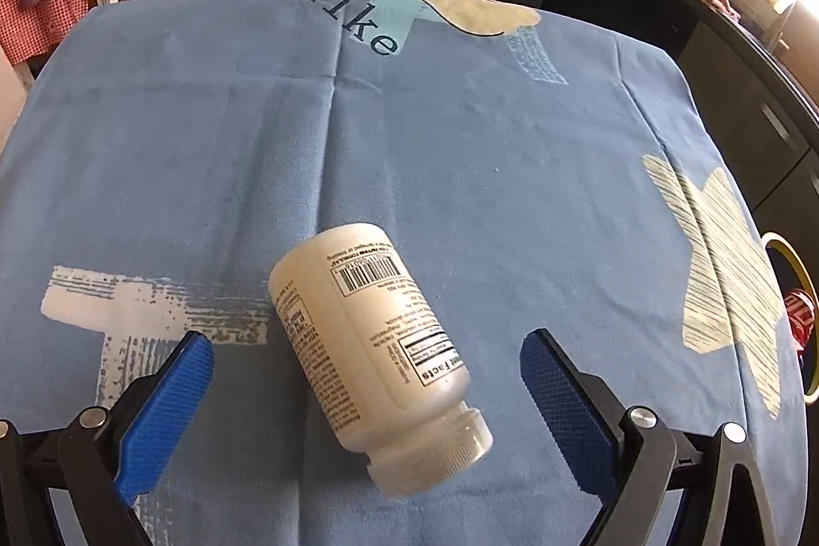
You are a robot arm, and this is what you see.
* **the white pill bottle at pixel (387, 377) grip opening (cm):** 4
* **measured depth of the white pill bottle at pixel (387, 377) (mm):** 97
